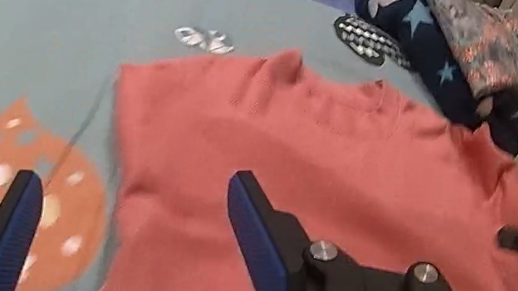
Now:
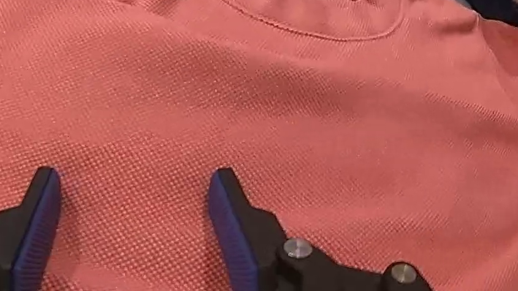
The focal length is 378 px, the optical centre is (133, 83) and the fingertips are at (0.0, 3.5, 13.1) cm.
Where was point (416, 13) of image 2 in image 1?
[407, 120]
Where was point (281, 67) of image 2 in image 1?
[331, 157]
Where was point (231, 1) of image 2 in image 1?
[299, 109]
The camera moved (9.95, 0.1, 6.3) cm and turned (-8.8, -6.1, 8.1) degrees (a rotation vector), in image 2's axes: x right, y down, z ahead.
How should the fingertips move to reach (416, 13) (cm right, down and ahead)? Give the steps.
Match in image 1: (407, 120)
Lens distortion: too large to triangulate
Estimated depth ≈ 18.6 cm
Right of the camera ≈ 17.9 cm
Down from the camera ≈ -4.4 cm
From the fingertips = (right, down, depth) - fingertips = (17.9, -4.4, 18.6) - (0.0, 3.5, 13.1) = (17.9, -7.9, 5.5) cm
Would the fingertips close on that exact spot? no
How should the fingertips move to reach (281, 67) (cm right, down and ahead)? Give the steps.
Match in image 1: (331, 157)
Lens distortion: too large to triangulate
Estimated depth ≈ 15.3 cm
Right of the camera ≈ 6.4 cm
Down from the camera ≈ -0.7 cm
From the fingertips = (right, down, depth) - fingertips = (6.4, -0.7, 15.3) - (0.0, 3.5, 13.1) = (6.4, -4.2, 2.2) cm
Would the fingertips close on that exact spot? no
